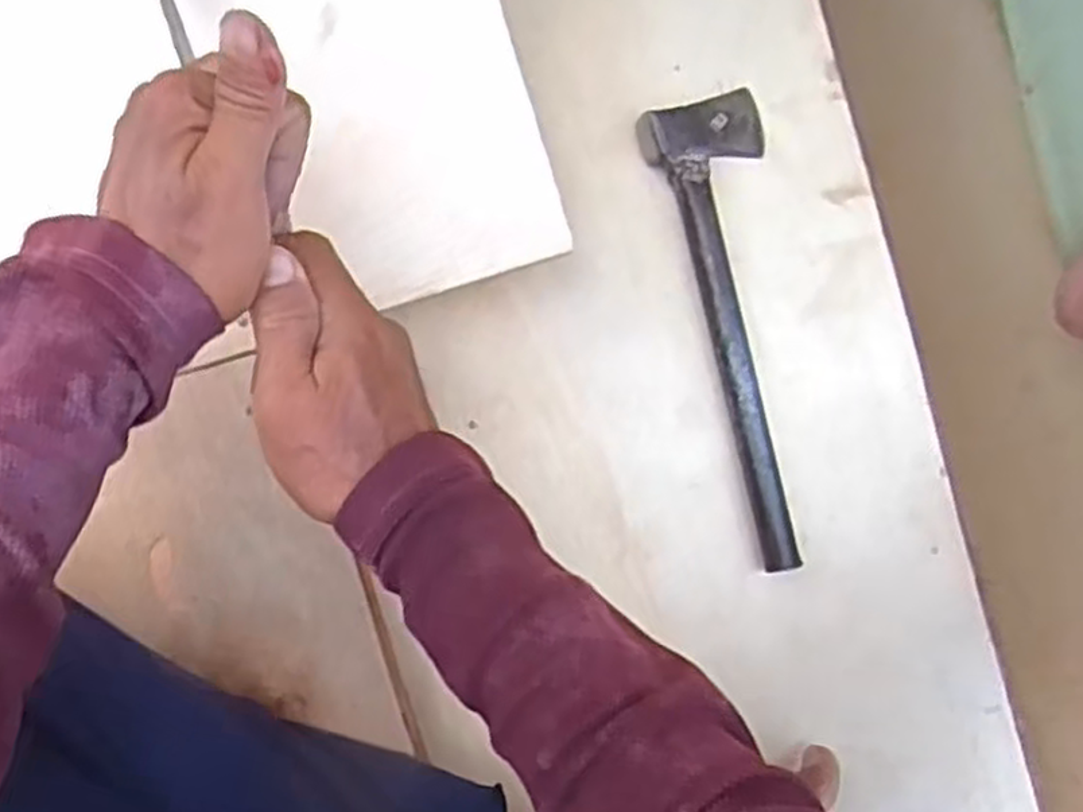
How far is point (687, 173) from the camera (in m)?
0.55
